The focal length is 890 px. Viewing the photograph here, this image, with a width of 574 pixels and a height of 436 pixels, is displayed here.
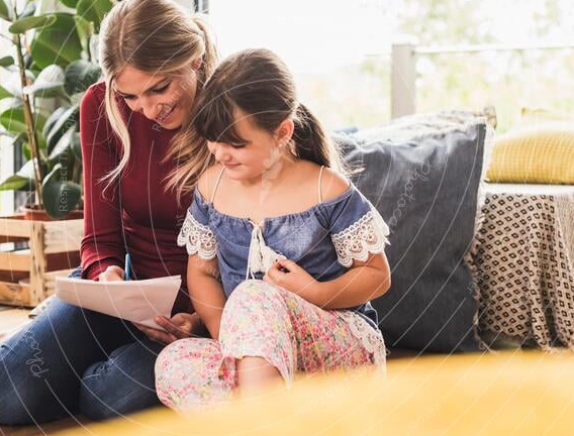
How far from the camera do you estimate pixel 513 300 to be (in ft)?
5.07

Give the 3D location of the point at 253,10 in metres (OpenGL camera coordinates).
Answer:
(-0.04, 0.26, -1.10)

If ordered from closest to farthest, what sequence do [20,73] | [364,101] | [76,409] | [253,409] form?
[253,409], [76,409], [364,101], [20,73]

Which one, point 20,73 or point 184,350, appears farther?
point 20,73

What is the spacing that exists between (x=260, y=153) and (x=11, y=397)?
44 cm

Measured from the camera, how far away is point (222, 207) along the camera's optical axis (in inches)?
41.1

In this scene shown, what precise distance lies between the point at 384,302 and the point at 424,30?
0.47m

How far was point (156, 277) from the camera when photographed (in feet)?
3.88

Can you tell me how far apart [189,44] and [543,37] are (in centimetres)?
55

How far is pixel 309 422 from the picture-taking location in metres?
0.93

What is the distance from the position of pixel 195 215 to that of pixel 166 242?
0.41 ft

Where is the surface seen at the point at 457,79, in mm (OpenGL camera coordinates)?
(299, 244, -1556)

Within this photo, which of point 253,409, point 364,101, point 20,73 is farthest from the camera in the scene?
point 20,73

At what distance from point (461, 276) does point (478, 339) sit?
0.37 feet

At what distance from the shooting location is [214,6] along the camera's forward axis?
1.14 m

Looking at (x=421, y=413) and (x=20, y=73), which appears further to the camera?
(x=20, y=73)

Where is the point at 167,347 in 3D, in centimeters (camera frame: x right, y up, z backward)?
(-14, -16, -106)

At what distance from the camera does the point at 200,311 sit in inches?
42.5

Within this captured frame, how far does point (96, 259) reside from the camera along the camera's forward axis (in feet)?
3.82

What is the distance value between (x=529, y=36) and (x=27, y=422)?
860 mm

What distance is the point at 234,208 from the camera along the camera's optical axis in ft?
3.40

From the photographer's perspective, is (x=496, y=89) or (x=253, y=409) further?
(x=496, y=89)

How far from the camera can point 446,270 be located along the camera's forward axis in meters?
1.50
